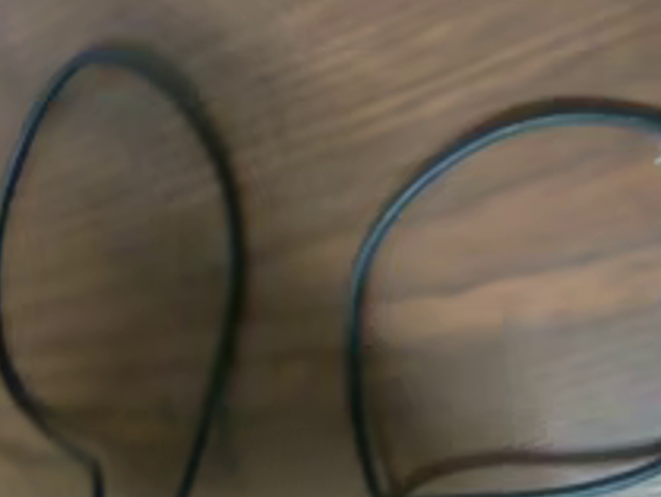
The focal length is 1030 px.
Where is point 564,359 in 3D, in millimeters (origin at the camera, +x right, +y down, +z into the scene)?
(74, 35, 316)

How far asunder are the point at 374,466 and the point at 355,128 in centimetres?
11.6

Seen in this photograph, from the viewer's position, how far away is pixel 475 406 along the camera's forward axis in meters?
0.335

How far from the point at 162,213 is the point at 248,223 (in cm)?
3.9

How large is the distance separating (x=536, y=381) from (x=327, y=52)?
5.15 inches

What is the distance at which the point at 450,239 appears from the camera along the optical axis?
33.7 cm

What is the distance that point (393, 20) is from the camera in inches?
13.58

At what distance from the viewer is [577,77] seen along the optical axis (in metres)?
0.310

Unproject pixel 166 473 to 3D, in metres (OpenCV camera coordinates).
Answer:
(-0.062, 0.088, 0.412)

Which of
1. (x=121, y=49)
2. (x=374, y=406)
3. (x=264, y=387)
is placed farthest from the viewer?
(x=121, y=49)

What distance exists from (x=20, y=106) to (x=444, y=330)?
20.1 cm

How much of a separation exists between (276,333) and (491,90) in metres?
0.118

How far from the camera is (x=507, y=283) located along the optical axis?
1.070 feet

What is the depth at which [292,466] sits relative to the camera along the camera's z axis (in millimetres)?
378

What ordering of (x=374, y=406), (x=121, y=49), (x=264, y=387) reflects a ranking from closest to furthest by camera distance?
(x=374, y=406) → (x=264, y=387) → (x=121, y=49)

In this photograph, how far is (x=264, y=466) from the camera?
0.385 metres

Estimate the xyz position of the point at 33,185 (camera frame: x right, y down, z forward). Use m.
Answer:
(-0.113, -0.023, 0.439)

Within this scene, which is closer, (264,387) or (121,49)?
(264,387)

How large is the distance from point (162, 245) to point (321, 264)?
0.070 meters

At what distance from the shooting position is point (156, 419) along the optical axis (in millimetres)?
412

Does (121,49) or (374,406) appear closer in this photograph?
(374,406)

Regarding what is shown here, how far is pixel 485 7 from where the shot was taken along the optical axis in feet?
1.071
